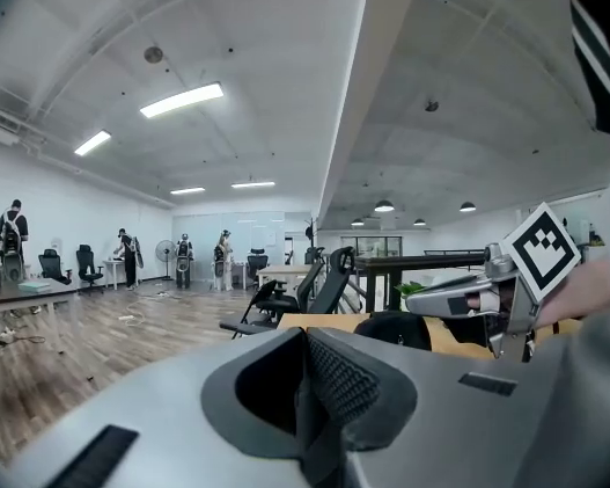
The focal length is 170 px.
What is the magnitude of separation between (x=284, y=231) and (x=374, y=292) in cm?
478.0

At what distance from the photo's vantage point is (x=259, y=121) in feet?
10.264

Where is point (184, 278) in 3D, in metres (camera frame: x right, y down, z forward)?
(-3.856, 1.125, 4.942)

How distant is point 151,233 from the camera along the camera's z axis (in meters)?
4.705

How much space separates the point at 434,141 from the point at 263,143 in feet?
14.223

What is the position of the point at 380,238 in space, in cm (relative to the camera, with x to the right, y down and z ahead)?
(270.1, -20.3, 595.5)

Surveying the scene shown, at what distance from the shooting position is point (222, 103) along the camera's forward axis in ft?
8.241

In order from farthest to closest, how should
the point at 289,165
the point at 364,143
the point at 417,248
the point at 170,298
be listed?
the point at 417,248 → the point at 289,165 → the point at 364,143 → the point at 170,298

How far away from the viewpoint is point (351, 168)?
4.996 metres

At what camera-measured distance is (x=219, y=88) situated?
4.715 feet

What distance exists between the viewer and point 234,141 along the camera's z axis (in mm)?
3804

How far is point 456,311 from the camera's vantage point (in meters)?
0.145

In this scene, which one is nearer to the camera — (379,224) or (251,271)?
(251,271)

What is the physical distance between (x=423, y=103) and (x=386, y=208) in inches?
109.10

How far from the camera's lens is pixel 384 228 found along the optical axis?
5955mm

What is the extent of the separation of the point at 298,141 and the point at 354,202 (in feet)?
9.825

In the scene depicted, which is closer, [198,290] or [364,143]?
[364,143]

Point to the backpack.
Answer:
[399, 328]
